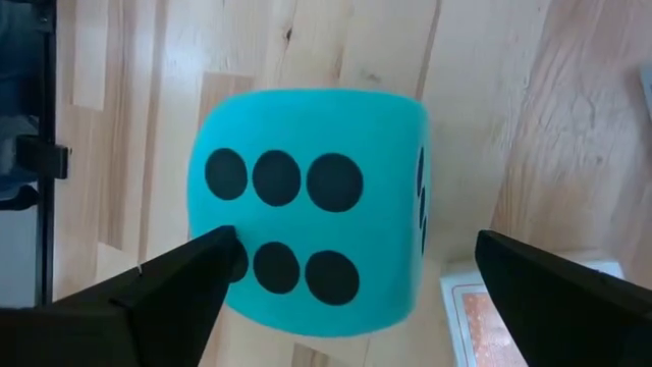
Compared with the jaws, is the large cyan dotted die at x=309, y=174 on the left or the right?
left

